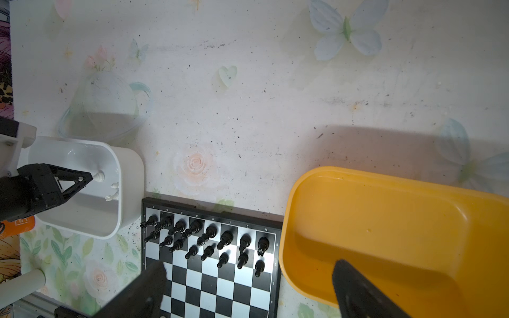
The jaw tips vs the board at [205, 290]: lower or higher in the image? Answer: Higher
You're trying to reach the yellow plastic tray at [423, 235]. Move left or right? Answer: Right
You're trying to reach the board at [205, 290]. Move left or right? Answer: Left
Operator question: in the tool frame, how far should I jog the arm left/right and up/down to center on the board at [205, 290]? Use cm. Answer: 7.9 centimetres left, 25.0 centimetres down
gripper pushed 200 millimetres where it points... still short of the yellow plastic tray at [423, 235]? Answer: No
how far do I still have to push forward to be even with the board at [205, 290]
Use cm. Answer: 13.8 centimetres
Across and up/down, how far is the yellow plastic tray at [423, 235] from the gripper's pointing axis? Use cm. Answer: 24.4 centimetres right, 10.2 centimetres down
